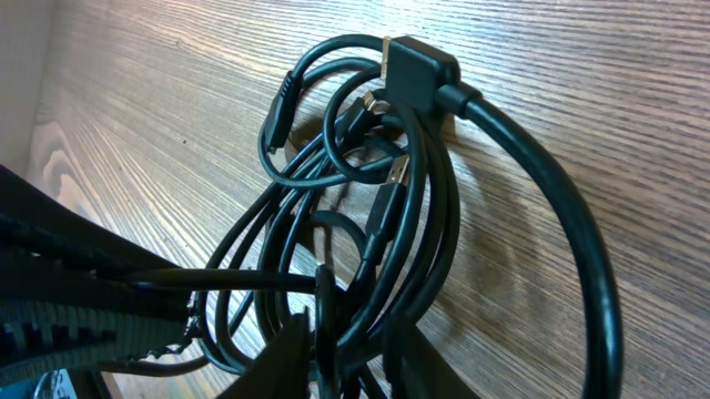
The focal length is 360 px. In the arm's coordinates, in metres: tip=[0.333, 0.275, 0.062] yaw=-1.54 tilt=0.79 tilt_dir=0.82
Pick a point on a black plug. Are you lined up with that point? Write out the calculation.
Black plug: at (282, 111)
Spot straight below the gripper: (350, 330)
Gap right in the picture ≈ -0.081 m
Gap up in the picture ≈ 0.089 m
Picture right, in the arm's axes = (cos(yaw), sin(yaw)) = (cos(-1.54), sin(-1.54)) = (0.031, -1.000)
Picture up, in the arm's axes = (-sin(yaw), cos(yaw)) = (1.000, 0.031)
Move = gap right * picture right + gap up * picture up = -0.081 * (0.031, -1.000) + 0.089 * (1.000, 0.031) = (0.086, 0.084) m
Target = tip + move = (0.333, 0.275) + (0.086, 0.084) = (0.419, 0.359) m
Distance to move = sqrt(0.086^2 + 0.084^2) = 0.120 m
Lined up (within 0.02 m)? 0.120 >= 0.02, so no
